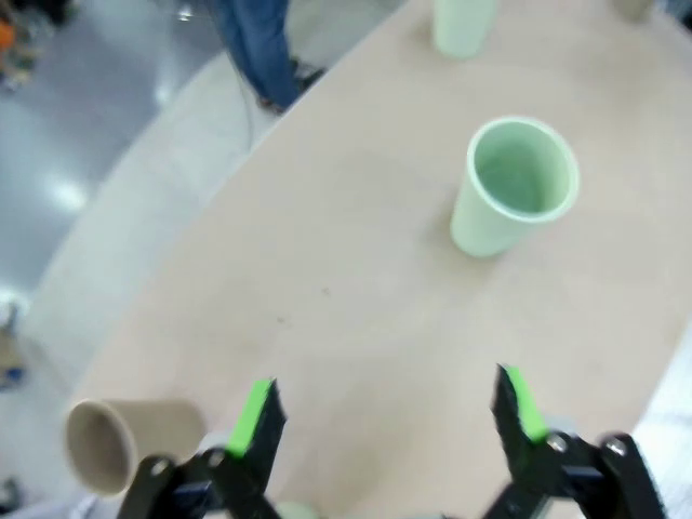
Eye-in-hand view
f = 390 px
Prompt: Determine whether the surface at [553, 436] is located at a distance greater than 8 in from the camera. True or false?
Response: false

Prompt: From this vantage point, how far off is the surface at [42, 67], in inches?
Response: around 72.6 in

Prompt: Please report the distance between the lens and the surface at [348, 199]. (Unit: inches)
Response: around 17.7 in

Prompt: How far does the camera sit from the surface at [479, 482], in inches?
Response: around 14.5 in

